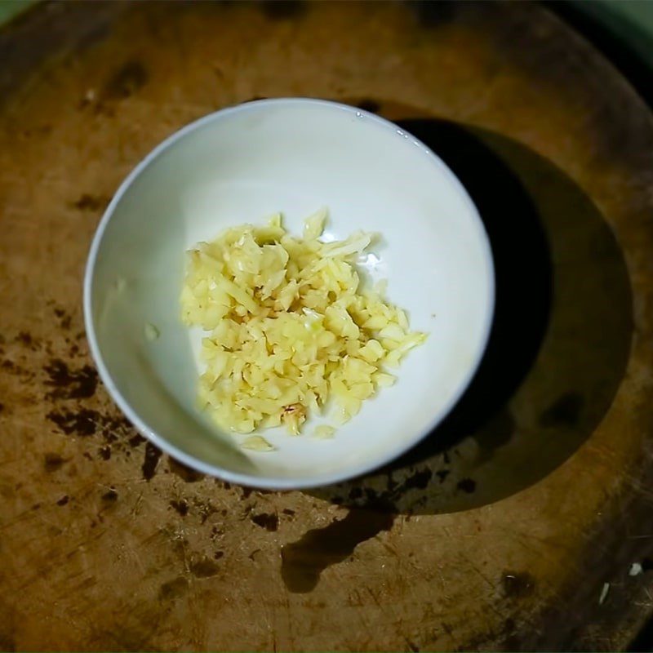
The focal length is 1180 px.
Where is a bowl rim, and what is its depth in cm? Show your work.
Pixel: (273, 479)
Edge pixels: (103, 378), (485, 228)
Apparent size = sqrt((485 - 103)^2 + (378 - 228)^2) = 410 px
Real size: about 11.0 cm
Depth = focal length * real size / apparent size = 1180 * 11.0 / 410 = 31.7 cm
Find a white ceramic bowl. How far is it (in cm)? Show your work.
Pixel: (296, 187)
Edge pixels: (84, 308), (489, 246)
Apparent size = sqrt((489 - 84)^2 + (308 - 246)^2) = 410 px
Real size: about 11.8 cm
Depth = focal length * real size / apparent size = 1180 * 11.8 / 410 = 34.0 cm
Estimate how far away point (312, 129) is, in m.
0.347
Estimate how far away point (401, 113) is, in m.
0.363
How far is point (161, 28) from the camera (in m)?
0.375
